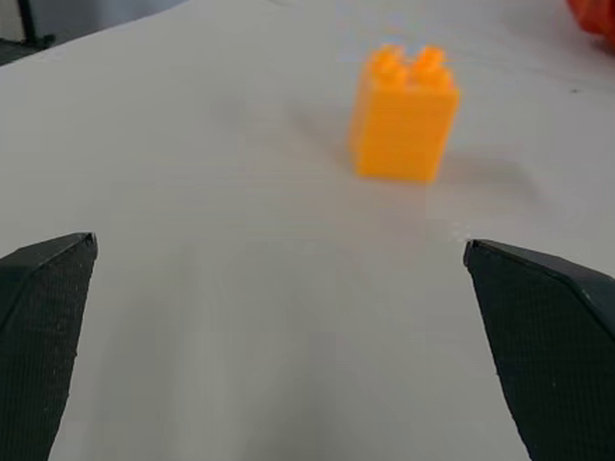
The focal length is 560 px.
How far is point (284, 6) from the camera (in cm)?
38.7
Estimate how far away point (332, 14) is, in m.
0.38
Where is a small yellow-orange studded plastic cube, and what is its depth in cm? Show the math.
Position in the image: (406, 106)
Opposite edges: (394, 178), (414, 59)
Size in the image = √((414 - 394)² + (178 - 59)²) = 121 px
Real size ≈ 4.7 cm
Distance = focal length × real size / size in the image = 560 × 4.7 / 121 = 21.8 cm
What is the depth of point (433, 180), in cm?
21.0
